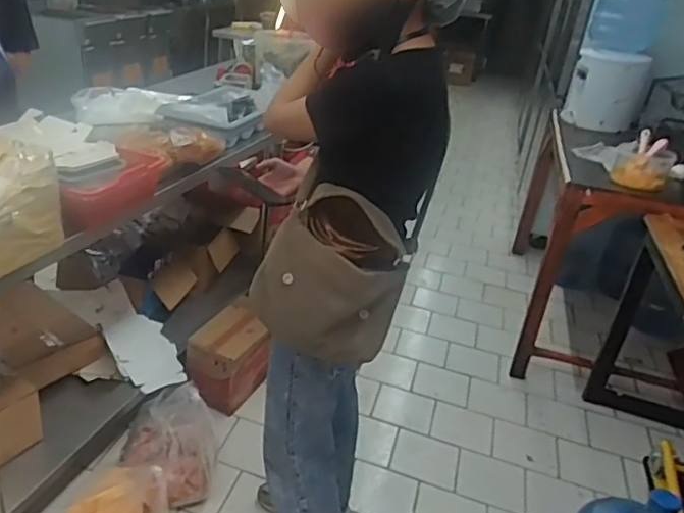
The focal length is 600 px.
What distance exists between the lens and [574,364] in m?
2.368

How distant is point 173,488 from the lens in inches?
63.59

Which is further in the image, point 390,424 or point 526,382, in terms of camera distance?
point 526,382

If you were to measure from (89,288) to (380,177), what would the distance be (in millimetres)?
1382

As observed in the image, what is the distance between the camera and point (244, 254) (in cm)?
245.7

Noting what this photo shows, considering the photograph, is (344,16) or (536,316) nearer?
(344,16)

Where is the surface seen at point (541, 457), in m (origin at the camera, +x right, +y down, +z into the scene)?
(0.622, 0.634, 2.047)

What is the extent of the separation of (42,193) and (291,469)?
30.65 inches

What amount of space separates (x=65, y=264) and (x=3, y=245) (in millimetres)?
1095

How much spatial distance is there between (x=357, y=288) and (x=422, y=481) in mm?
1066

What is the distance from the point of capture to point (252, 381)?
2.030 meters

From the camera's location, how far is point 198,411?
1.635 metres

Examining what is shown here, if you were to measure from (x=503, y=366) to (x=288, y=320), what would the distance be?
1523 mm

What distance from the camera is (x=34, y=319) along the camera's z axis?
179.6 centimetres

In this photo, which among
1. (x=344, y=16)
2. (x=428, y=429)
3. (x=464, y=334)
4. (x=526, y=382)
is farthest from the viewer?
(x=464, y=334)

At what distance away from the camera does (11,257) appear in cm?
109.6

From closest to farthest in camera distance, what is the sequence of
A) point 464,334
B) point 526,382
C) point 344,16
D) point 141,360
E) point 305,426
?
1. point 344,16
2. point 305,426
3. point 141,360
4. point 526,382
5. point 464,334

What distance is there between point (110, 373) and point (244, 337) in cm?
44.6

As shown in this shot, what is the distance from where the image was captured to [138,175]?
1371 millimetres

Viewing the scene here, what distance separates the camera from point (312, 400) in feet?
4.041

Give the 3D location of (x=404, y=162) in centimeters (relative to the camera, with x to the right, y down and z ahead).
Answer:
(11.3, -17.6, 114.9)

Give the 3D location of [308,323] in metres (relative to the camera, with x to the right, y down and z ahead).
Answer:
(-0.063, 0.122, 1.102)

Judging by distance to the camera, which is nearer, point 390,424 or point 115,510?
point 115,510
